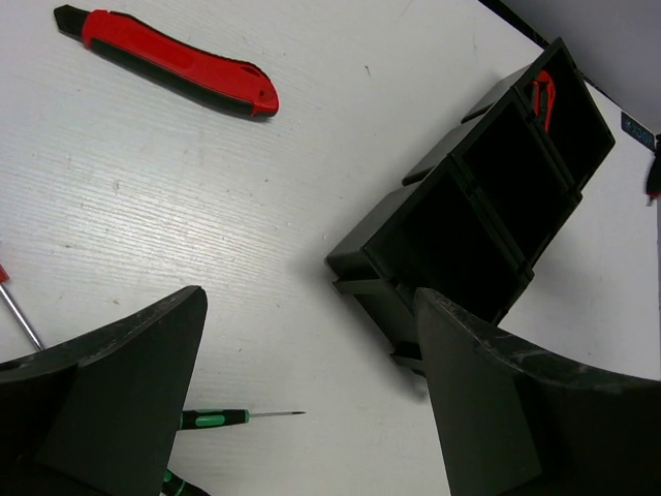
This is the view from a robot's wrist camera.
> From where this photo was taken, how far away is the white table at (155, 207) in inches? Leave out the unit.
11.5
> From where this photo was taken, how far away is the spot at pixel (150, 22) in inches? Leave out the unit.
12.0
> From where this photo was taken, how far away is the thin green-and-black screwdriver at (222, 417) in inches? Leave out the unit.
11.4
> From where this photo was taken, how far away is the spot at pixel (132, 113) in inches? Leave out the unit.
11.5
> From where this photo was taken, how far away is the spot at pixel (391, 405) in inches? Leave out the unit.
14.7
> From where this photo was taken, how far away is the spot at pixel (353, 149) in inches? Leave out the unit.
15.1
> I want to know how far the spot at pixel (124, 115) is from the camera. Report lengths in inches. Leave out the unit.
11.4
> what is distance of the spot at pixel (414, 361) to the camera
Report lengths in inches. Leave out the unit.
13.5
